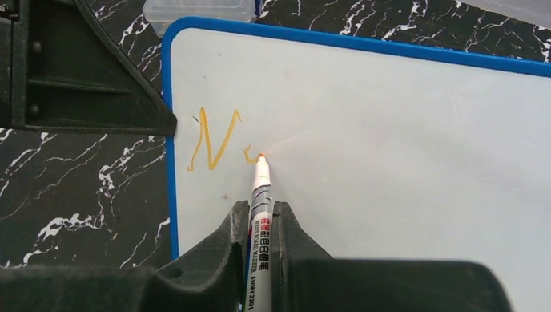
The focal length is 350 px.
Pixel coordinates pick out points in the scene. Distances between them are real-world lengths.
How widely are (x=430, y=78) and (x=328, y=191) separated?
81 mm

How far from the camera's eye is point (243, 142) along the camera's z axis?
0.662 ft

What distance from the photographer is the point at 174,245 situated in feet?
0.800

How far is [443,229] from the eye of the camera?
196 millimetres

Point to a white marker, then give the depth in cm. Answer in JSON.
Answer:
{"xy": [260, 214], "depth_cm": 12.9}

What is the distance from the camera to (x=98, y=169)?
0.369m

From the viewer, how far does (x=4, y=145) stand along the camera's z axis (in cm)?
39.7

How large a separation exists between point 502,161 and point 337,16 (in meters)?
0.340

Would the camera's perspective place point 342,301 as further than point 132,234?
No

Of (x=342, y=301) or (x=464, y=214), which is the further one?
(x=464, y=214)

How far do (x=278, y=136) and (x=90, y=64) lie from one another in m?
0.103

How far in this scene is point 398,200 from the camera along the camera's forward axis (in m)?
0.195

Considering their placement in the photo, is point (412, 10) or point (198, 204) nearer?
point (198, 204)

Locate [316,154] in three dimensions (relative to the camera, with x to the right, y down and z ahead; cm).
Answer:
(2.3, -0.1, 19.5)

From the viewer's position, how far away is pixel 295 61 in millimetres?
177

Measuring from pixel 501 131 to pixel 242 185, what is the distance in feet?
0.466

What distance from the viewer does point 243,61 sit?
0.599 ft

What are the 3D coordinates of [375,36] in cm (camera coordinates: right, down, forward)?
(12.4, -14.8, 43.3)
